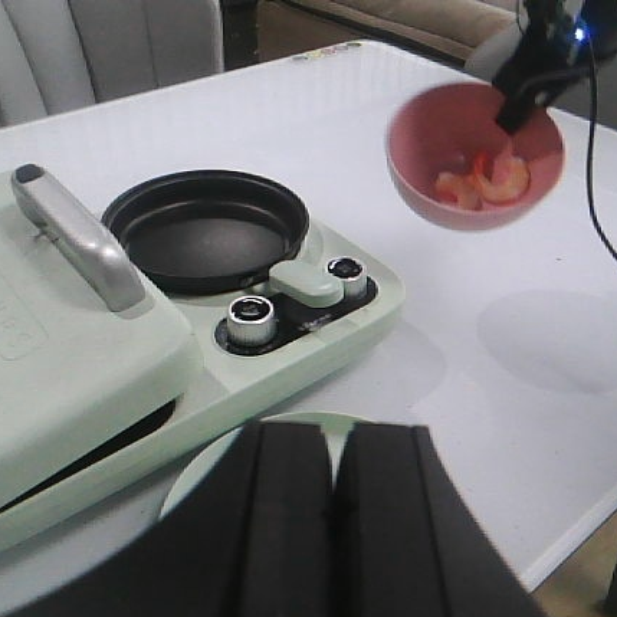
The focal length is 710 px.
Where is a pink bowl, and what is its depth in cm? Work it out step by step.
Position in the image: (446, 125)
Edges: (387, 156), (563, 156)
Apparent size = 563 − 387 = 176 px
Physical size ≈ 12.4 cm
Depth = focal length × physical size / apparent size = 710 × 12.4 / 176 = 50.0 cm
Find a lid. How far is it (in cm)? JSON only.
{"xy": [9, 367], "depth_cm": 39.5}
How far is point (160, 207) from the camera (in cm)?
62.8
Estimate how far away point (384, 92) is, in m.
1.020
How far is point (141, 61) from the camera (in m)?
1.377
